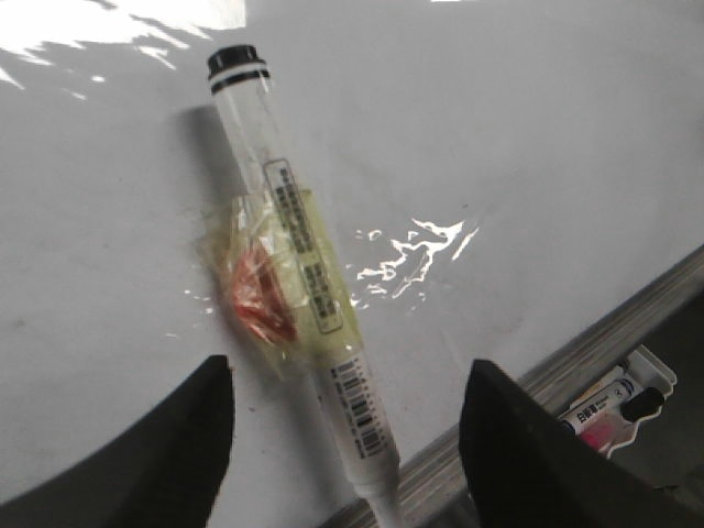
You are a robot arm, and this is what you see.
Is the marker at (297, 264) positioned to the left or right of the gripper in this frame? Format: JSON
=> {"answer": "left"}
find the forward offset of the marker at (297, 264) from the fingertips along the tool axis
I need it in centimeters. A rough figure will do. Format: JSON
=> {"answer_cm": 2}
